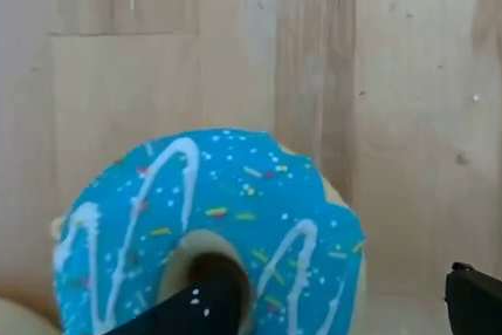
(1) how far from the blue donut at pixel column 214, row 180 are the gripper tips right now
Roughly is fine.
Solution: 46 mm
